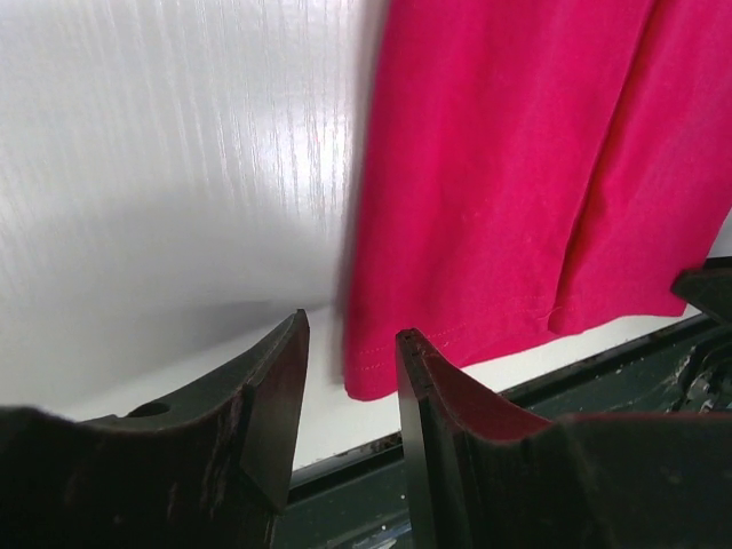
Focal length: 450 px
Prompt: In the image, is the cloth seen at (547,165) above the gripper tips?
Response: yes

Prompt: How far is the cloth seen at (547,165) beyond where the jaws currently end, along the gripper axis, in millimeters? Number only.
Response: 65

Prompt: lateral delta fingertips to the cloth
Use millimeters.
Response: right by 76

